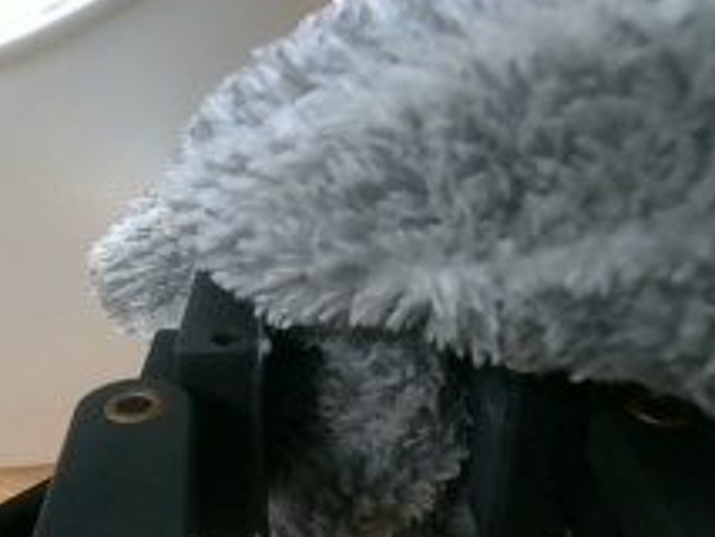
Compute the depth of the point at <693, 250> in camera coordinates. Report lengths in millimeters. 69 mm
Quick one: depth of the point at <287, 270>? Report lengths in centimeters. 8.2 cm
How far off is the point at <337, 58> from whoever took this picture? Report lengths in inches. 3.2 in
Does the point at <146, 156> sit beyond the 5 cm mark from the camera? Yes
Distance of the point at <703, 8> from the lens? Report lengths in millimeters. 64 mm
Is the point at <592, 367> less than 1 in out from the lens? No
